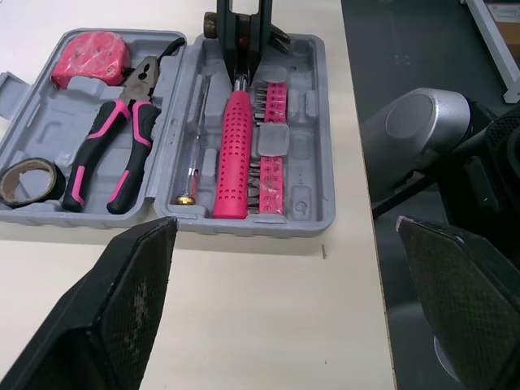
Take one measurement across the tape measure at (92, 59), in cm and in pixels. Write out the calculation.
True size ≈ 6.0 cm
Edge pixels: (57, 61), (129, 57)
Apparent size = √((129 - 57)² + (61 - 57)²) = 72 px
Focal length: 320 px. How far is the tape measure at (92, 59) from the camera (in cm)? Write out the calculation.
Distance from the camera = focal length · true size / apparent size = 320 · 6.0 / 72 = 26.7 cm
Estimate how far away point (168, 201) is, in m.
0.211
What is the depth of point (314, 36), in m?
0.290
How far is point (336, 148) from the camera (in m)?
0.259
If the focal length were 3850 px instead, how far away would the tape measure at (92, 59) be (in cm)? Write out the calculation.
Distance from the camera = focal length · true size / apparent size = 3850 · 6.0 / 72 = 320.8 cm
